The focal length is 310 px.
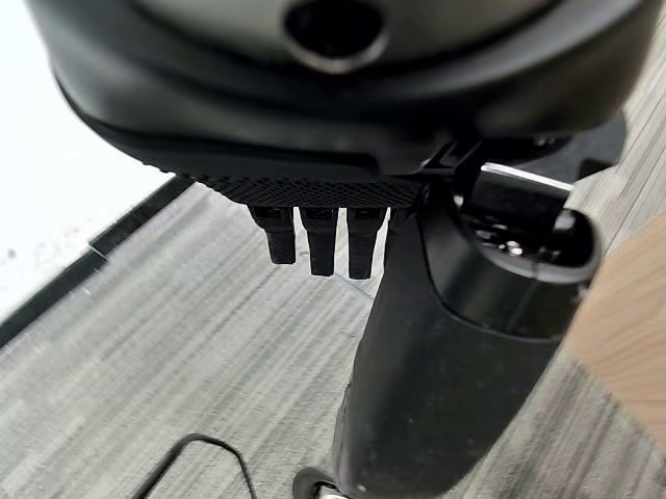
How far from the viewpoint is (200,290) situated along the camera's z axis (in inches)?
24.71

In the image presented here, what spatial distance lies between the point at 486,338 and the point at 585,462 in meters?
0.595

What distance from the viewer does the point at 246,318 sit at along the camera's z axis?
597mm

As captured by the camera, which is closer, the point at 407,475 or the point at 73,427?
the point at 407,475

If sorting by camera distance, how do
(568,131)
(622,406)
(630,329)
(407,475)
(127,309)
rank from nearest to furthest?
(568,131) < (407,475) < (630,329) < (622,406) < (127,309)

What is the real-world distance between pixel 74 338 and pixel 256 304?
1.149 feet

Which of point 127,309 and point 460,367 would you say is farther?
point 127,309

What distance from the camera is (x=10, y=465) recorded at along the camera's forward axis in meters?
0.508

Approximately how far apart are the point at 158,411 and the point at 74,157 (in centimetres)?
46.7

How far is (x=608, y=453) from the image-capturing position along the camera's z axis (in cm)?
46.1

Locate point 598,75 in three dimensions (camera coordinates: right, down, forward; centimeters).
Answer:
(3.4, -2.5, 4.2)

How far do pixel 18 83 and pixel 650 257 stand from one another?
835 millimetres

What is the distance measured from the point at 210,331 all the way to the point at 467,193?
24.38 inches

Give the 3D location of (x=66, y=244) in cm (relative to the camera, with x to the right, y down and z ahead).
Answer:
(-54.7, -3.2, 61.2)

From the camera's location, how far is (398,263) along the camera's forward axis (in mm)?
63

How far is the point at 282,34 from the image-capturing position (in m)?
0.040

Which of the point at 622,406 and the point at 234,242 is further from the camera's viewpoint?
the point at 234,242

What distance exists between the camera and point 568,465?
1.509 feet

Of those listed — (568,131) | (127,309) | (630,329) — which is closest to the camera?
(568,131)

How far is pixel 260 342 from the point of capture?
0.575m

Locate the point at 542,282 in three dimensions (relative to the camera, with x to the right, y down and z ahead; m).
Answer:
(0.030, 0.003, 0.049)

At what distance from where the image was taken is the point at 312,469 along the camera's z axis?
0.483 m

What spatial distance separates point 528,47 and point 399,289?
0.136 feet
